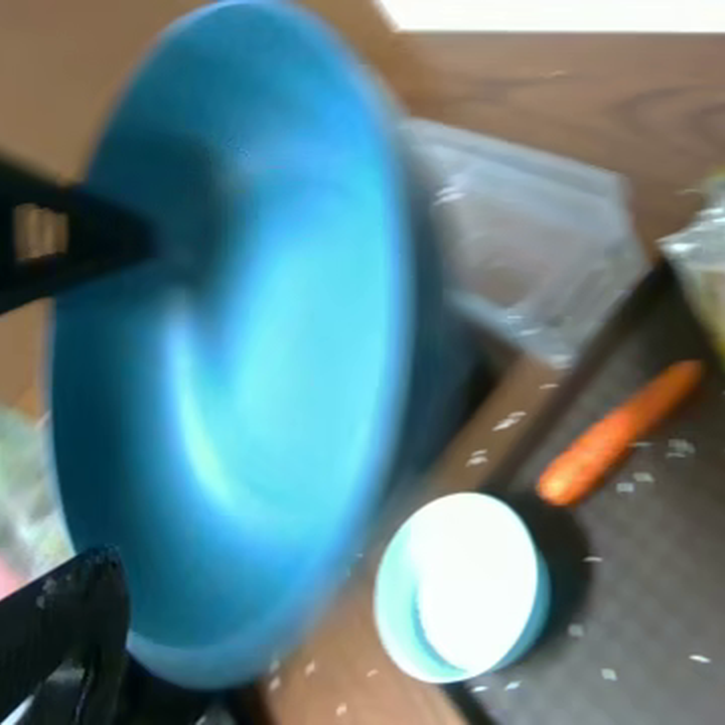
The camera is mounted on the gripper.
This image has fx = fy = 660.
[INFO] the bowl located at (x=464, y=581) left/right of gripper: right
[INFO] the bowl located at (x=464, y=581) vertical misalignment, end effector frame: 10.1 inches down
